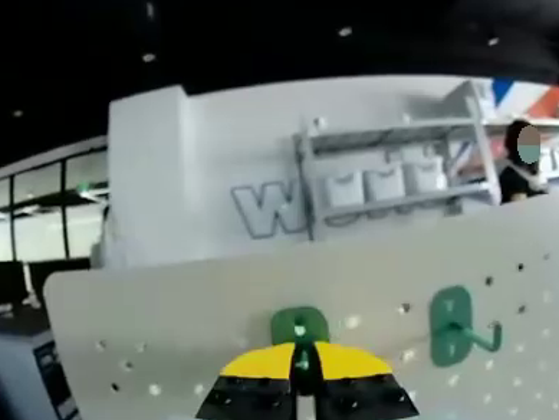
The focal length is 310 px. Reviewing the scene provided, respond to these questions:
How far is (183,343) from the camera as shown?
12.9 cm

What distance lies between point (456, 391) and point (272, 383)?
11.7 cm

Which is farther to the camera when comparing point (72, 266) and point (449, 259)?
point (72, 266)

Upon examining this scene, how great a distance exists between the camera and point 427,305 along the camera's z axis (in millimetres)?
130

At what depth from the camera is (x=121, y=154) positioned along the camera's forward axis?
7.943ft

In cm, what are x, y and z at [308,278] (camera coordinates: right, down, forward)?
(1.2, 3.0, 13.2)

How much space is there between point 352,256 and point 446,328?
0.064m

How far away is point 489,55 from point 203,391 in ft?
11.641

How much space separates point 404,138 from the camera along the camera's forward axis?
2.524m

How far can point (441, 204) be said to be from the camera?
2.615 meters

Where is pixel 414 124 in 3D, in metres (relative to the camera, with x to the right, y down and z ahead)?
(1.044, -0.663, 2.144)

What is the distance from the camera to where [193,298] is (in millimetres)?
131

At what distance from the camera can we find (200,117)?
2.711 metres

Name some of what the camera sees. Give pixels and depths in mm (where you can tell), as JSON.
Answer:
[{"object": "green plastic hook", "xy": [299, 325], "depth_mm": 113}, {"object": "white perforated mounting plate", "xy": [555, 322]}]

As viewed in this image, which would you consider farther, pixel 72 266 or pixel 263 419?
pixel 72 266

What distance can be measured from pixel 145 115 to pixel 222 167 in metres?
0.855

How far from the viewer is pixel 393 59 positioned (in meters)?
2.474

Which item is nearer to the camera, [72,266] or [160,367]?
[160,367]
